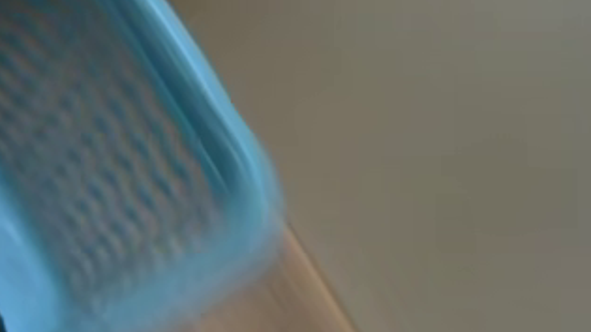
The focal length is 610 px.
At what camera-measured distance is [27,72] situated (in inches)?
19.16

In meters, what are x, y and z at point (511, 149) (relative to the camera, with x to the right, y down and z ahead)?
(0.209, -0.017, 0.580)

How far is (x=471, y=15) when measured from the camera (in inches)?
22.28

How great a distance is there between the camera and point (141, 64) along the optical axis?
0.421m

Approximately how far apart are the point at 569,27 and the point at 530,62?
0.156 feet

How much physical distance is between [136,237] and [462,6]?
362mm

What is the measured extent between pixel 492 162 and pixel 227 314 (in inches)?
12.70

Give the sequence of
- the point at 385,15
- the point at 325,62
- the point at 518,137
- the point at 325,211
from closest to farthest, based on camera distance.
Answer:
the point at 518,137 < the point at 385,15 < the point at 325,62 < the point at 325,211

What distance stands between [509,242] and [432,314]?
0.134 metres

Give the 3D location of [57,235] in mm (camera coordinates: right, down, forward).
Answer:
(-201, 58, 531)

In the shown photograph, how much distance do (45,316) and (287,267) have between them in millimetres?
310

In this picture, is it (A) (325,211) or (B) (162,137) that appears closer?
(B) (162,137)

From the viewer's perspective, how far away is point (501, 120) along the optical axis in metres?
0.577

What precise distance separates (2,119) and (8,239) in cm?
10.3

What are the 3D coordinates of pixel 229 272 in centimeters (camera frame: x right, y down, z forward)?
(-3.6, 5.8, 34.4)

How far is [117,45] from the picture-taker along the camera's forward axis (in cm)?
42.9

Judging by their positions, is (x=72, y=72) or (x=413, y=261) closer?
(x=72, y=72)

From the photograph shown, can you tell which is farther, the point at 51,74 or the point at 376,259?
the point at 376,259

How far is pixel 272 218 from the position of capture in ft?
1.258

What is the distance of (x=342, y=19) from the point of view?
0.654 metres

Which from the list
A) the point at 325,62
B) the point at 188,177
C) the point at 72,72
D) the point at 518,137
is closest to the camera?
the point at 188,177

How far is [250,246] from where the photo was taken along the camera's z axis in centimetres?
36.2

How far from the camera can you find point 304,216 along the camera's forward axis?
768mm
